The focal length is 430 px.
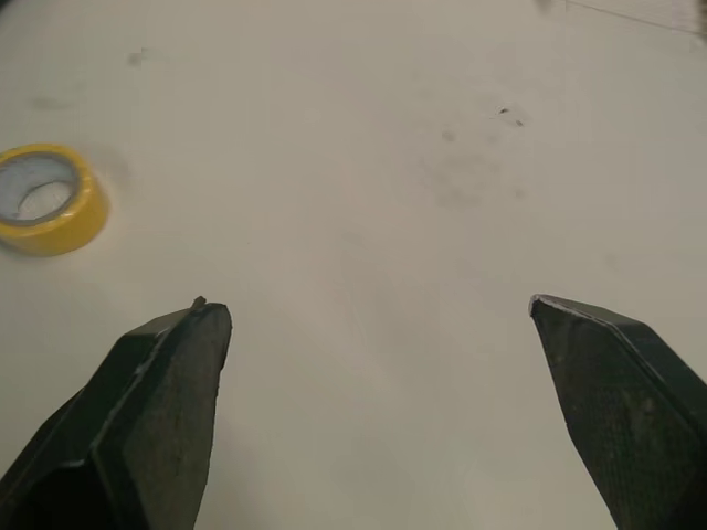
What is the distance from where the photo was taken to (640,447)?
0.212 feet

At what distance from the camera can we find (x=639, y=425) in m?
0.065

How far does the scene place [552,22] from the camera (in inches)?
11.26

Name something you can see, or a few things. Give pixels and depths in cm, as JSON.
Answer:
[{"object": "tape roll", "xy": [43, 200], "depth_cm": 20.0}]

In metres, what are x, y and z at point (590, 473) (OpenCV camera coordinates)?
(0.043, 0.038, 0.078)

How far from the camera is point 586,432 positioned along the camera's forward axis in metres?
0.079

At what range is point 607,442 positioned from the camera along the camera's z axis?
0.238 feet

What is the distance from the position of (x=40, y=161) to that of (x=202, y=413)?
173mm

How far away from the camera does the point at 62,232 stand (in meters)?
0.183

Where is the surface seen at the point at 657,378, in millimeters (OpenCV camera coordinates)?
(44, 16, 62)

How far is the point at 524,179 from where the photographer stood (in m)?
0.235

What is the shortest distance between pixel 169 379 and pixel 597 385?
7.2cm

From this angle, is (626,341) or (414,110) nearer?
(626,341)

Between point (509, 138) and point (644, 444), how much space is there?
0.697 feet

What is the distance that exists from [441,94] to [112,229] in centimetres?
19.4

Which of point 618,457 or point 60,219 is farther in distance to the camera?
point 60,219

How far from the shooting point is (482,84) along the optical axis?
261mm

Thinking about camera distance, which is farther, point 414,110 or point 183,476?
point 414,110
